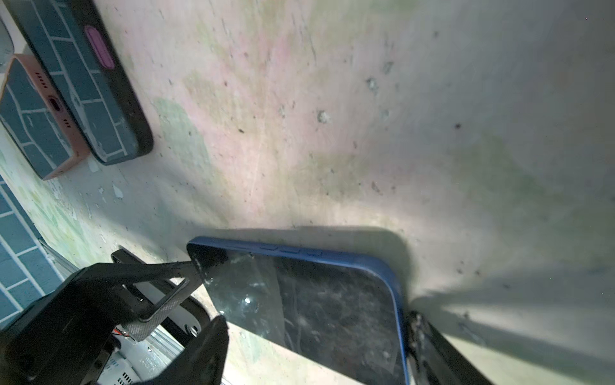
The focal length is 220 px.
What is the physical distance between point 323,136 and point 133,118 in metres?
0.117

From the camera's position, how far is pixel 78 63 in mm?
122

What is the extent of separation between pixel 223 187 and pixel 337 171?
0.234 feet

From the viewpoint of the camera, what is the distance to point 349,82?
2.81 inches

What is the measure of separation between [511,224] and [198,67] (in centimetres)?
13.2

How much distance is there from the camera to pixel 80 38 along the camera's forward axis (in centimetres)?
11.2

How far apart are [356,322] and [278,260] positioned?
0.046 meters

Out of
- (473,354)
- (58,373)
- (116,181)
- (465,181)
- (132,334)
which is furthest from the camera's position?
(116,181)

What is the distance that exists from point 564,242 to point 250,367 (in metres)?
0.249

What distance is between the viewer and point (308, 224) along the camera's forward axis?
10.4 cm

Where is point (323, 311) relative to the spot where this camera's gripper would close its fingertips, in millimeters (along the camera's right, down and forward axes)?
(7, 1, 15)

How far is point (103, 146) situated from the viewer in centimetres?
15.0

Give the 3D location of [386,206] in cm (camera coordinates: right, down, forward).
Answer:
(2.8, 0.2, 8.3)

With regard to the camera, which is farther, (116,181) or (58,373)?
(116,181)

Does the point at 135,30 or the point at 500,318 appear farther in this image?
the point at 135,30

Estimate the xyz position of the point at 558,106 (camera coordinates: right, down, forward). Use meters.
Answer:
(0.059, -0.022, 0.052)

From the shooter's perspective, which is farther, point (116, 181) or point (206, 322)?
point (206, 322)

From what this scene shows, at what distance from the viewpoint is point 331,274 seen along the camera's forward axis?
0.097m

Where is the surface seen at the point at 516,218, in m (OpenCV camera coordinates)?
(0.061, 0.005, 0.065)

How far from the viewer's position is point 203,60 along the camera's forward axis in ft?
0.310

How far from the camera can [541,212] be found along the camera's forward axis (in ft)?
0.203

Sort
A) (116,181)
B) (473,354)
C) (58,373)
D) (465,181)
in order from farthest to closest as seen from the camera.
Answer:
(116,181)
(58,373)
(473,354)
(465,181)

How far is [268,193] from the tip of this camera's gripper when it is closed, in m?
0.059

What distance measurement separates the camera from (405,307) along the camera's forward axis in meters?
0.097

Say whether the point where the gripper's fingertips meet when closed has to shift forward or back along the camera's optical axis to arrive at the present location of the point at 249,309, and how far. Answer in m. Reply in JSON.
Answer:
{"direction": "forward", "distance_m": 0.049}

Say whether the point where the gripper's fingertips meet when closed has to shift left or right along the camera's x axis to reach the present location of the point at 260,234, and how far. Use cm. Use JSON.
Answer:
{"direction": "left", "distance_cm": 2.9}

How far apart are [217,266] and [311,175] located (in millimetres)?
93
